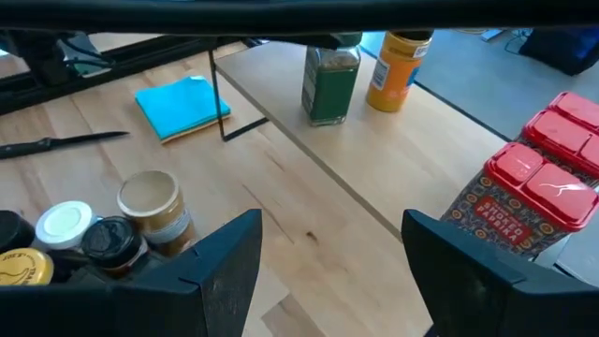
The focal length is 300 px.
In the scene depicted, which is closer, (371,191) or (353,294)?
(371,191)

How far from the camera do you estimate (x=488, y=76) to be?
2274 mm

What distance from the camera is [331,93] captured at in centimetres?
30.6

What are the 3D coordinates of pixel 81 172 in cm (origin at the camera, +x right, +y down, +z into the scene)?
(-32.8, 0.4, 44.2)

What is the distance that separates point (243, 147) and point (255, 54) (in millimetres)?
154

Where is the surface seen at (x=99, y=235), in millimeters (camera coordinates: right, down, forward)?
(-189, 60, 277)

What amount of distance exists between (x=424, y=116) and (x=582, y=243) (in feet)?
1.06

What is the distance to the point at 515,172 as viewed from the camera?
21.3 cm

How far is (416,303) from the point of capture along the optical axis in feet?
1.22

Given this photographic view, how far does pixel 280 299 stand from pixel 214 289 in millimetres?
319

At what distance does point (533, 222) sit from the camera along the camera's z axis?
0.21 m

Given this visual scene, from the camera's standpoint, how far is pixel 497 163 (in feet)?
0.71

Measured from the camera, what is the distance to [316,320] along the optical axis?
347 millimetres

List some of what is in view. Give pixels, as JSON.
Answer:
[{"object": "thin black shelf leg", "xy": [217, 89]}]

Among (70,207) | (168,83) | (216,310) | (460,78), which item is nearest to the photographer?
(216,310)

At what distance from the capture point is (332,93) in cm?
30.6

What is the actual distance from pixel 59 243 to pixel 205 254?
0.28 m

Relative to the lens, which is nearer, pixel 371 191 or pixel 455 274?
pixel 455 274
